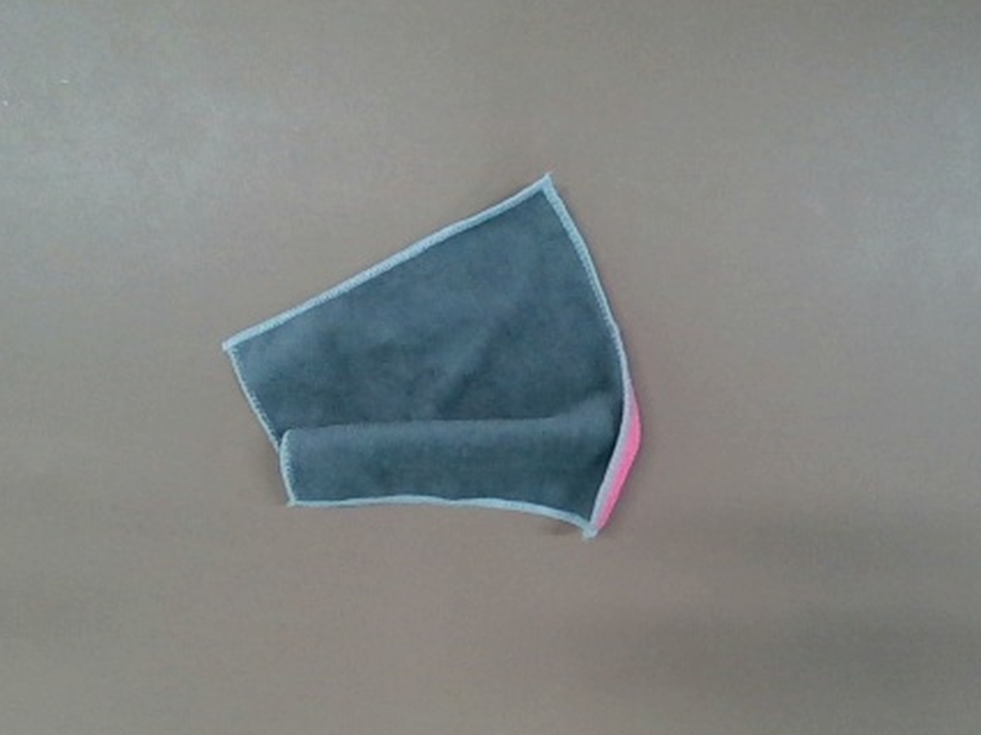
1. Planning a pinch grasp on the towel seen at (x=458, y=375): how wide is it in millimeters? No need to be exact. Just the number.
239
2. Where along the depth axis is the towel seen at (x=458, y=375), counting from the camera in millimeters? No need to be exact. Just the number.
574
